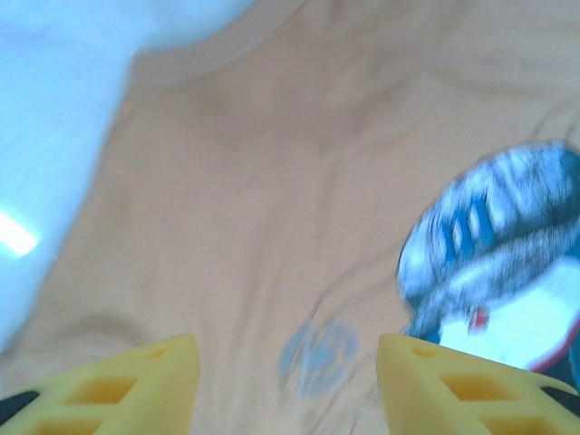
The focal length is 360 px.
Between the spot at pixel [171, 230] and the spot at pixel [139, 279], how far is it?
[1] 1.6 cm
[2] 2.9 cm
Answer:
[2]
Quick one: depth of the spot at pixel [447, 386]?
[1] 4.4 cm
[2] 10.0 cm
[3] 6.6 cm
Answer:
[3]
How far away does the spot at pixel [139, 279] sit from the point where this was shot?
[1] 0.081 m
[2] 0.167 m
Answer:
[2]
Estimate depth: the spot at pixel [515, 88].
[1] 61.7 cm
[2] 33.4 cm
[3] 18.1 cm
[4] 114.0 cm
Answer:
[3]
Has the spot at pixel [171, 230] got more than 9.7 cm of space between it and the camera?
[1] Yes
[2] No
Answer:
[1]
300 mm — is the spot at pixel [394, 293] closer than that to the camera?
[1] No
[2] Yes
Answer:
[2]
